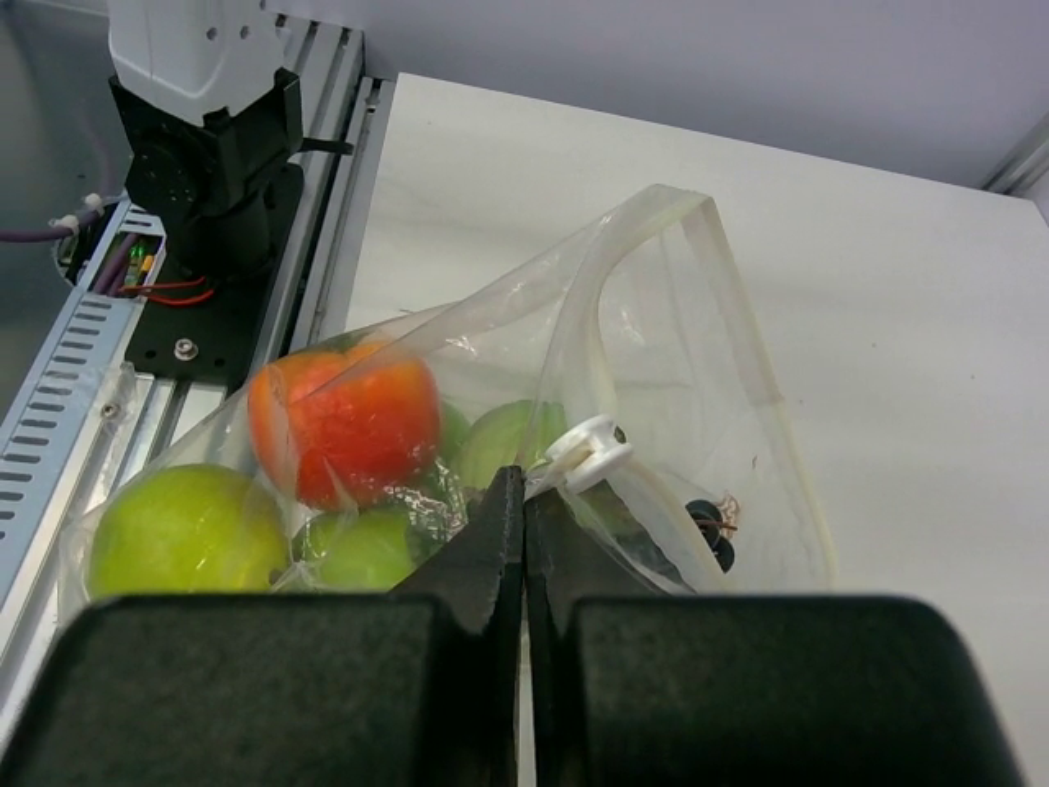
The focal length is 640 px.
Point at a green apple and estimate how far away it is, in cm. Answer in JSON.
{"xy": [194, 528], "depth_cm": 22.6}
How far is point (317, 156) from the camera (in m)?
0.520
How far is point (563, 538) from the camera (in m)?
0.100
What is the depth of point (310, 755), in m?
0.030
